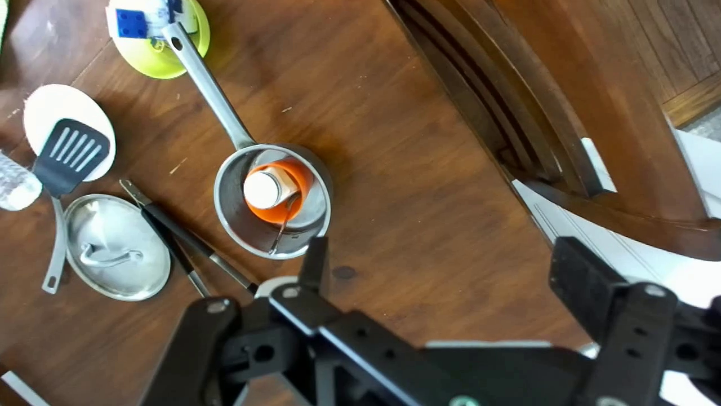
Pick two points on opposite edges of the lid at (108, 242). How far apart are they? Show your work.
Actual span ≈ 19.4 cm
Endpoints: (77, 200), (149, 297)
Span in pixels = √((149 − 77)² + (297 − 200)²) = 121 px
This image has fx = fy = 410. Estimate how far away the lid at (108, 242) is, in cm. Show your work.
Distance = focal length × actual span ÷ span in pixels = 410 × 19.4 ÷ 121 = 65.7 cm
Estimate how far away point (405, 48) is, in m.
0.51
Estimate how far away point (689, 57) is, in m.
1.20
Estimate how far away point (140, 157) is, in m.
0.62
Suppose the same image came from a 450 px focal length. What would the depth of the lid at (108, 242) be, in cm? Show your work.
Distance = focal length × actual span ÷ span in pixels = 450 × 19.4 ÷ 121 = 72.1 cm
